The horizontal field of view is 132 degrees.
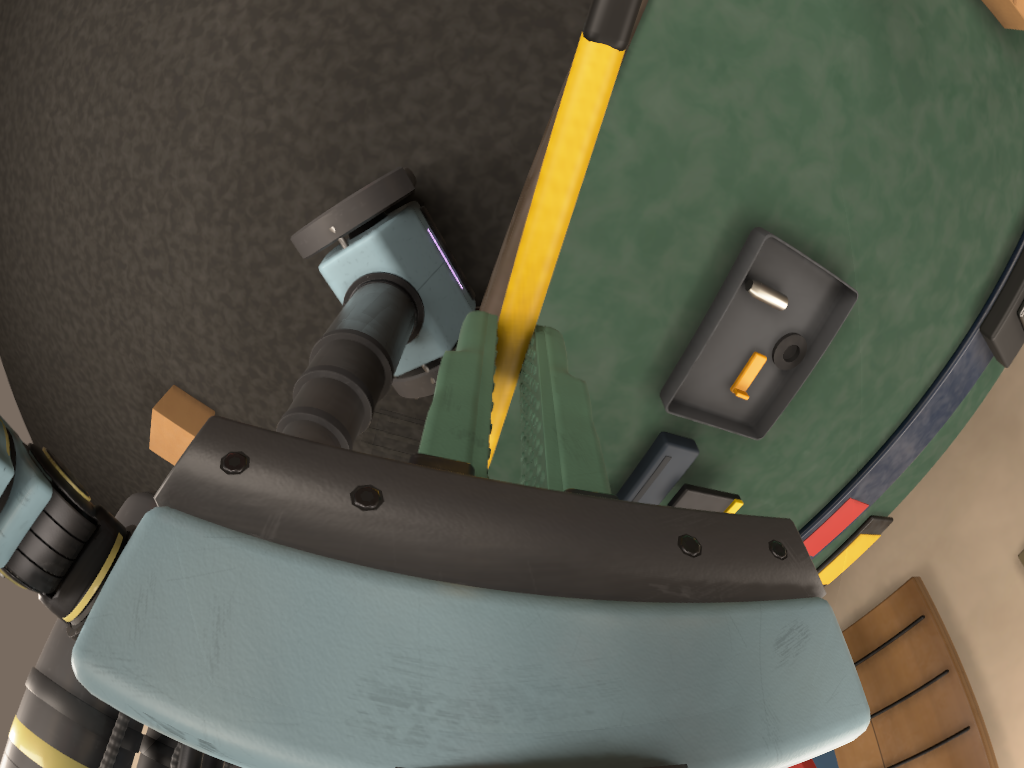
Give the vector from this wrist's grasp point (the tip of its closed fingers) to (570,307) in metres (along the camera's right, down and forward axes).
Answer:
(0.064, -0.068, 0.316)

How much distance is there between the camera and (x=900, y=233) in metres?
0.391

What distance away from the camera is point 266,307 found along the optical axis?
137.3 cm

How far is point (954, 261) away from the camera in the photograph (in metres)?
0.400

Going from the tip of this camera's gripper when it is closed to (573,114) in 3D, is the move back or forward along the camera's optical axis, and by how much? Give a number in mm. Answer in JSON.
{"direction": "back", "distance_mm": 54}

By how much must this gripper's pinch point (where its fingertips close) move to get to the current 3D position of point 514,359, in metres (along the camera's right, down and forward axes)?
(0.002, 0.006, -0.007)

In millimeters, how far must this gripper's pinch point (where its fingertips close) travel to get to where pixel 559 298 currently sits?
323

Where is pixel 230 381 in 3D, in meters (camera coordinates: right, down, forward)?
(-1.138, -0.010, 1.550)

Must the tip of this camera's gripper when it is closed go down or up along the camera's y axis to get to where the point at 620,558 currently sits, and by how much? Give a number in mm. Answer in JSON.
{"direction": "down", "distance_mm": 39}

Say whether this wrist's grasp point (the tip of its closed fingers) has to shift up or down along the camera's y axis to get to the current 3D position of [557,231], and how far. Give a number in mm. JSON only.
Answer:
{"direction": "up", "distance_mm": 29}

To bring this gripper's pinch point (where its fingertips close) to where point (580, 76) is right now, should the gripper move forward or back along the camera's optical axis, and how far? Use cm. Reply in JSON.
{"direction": "back", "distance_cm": 6.0}

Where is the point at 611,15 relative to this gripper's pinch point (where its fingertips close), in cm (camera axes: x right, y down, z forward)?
(2.5, -7.6, -7.2)

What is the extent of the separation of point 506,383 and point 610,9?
119mm

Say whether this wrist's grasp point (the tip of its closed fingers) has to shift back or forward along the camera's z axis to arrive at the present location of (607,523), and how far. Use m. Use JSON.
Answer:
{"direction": "back", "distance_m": 0.087}

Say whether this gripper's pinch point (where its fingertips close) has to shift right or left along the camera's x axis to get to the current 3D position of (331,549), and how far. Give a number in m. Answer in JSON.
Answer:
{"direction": "left", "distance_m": 0.022}

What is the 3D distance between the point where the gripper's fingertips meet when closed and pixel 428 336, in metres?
0.905

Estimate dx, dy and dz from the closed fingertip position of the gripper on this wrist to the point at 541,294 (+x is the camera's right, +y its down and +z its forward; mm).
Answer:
(10, -13, -21)

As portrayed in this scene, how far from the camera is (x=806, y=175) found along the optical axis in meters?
0.369
